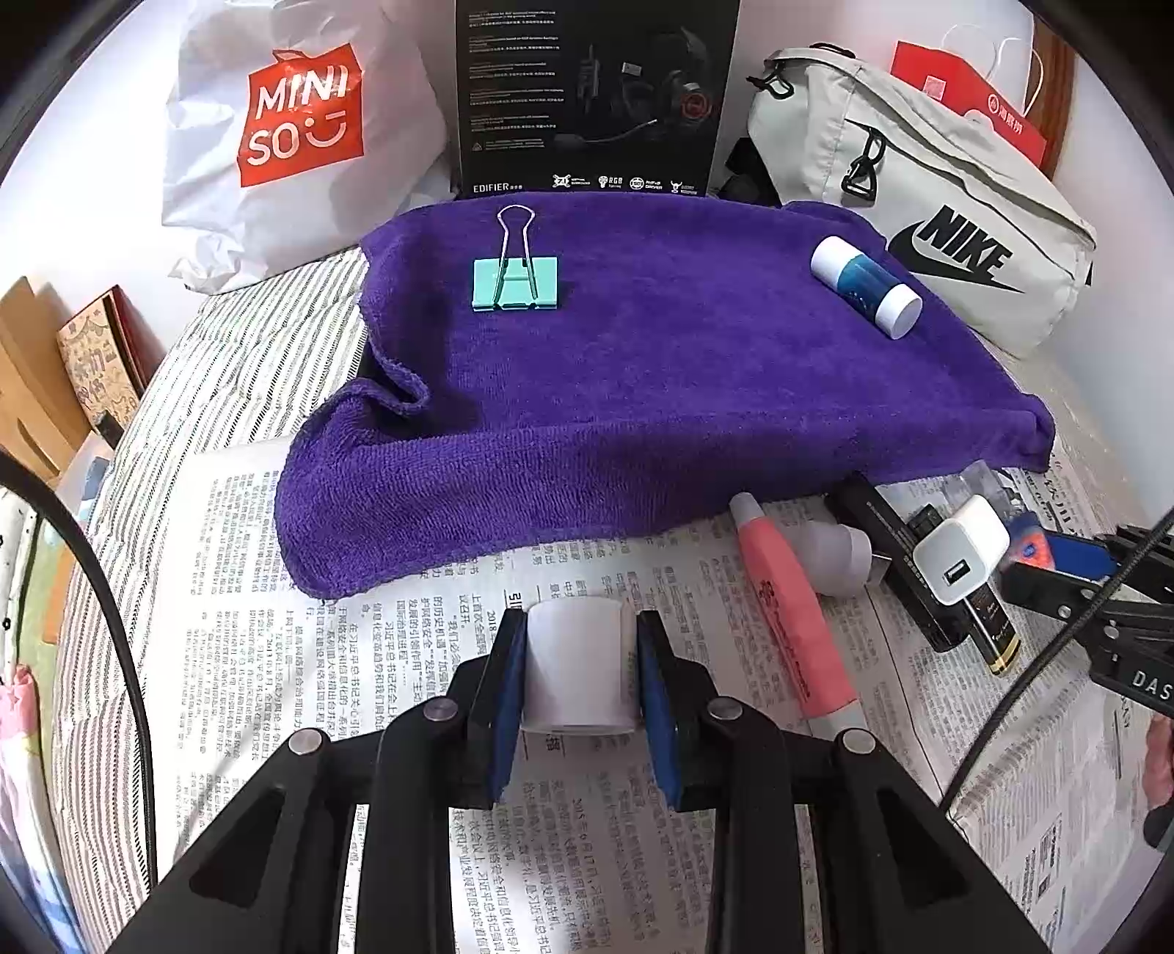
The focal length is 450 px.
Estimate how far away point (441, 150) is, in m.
0.252
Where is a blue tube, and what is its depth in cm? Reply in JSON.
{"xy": [866, 287], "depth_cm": 21.0}
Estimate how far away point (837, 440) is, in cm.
13.0
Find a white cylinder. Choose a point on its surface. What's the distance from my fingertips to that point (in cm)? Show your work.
Where the fingertips would meet: at (579, 627), depth ≈ 13.1 cm
White cylinder: at (580, 668), depth ≈ 9.8 cm
Ahead = object depth − fingertip depth = 9.8 − 13.1 = -3.3 cm
Right of the fingertips ≈ 0.0 cm
Down from the fingertips ≈ 0.1 cm
Straight-line distance = √(ahead² + right² + down²) = √((-3.3)² + 0.0² + 0.1²) = 3.3 cm
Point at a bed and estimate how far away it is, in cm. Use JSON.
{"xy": [243, 368], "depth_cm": 19.1}
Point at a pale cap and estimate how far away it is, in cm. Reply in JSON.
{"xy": [837, 558], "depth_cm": 12.2}
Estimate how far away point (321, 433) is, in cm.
11.5
